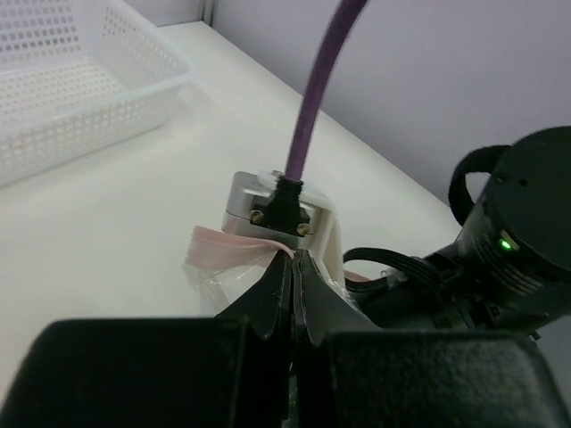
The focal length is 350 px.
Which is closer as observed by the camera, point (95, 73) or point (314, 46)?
point (95, 73)

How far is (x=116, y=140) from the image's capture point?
1.536 feet

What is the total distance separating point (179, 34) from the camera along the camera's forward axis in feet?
2.342

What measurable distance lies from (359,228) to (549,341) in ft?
1.037

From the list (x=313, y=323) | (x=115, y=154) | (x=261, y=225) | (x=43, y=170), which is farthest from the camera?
(x=115, y=154)

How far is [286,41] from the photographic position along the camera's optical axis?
71.6 centimetres

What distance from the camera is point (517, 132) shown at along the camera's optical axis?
0.544m

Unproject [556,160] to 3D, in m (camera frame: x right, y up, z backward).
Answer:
(0.094, 0.019, -0.122)

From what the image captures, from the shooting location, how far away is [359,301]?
18.7 cm

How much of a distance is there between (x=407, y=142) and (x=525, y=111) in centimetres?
19.4

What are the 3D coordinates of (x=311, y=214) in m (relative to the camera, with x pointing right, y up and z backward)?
(0.009, 0.000, -0.144)

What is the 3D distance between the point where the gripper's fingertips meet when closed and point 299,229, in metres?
0.015

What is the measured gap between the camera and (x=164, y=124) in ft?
1.749

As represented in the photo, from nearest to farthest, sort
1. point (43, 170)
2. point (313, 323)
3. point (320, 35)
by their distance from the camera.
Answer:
point (313, 323), point (43, 170), point (320, 35)

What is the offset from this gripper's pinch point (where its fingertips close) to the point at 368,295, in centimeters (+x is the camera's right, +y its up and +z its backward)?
(4.1, -2.5, -3.9)

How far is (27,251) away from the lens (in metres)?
0.355

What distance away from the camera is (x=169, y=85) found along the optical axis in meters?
0.431

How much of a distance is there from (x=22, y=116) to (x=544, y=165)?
56.8 centimetres

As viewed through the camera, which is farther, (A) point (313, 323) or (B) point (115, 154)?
(B) point (115, 154)

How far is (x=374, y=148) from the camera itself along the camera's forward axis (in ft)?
2.319

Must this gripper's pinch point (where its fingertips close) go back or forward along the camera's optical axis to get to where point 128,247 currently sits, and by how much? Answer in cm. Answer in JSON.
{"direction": "forward", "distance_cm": 24.4}

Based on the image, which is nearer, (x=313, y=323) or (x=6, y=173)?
(x=313, y=323)

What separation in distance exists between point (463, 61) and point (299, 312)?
23.34 inches

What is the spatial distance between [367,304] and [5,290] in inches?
13.55

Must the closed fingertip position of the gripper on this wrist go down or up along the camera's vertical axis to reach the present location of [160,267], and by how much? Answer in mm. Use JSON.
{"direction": "down", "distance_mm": 40}

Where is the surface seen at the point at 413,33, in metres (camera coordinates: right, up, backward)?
(0.202, 0.297, -0.566)

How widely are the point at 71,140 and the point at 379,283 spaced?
1.272ft
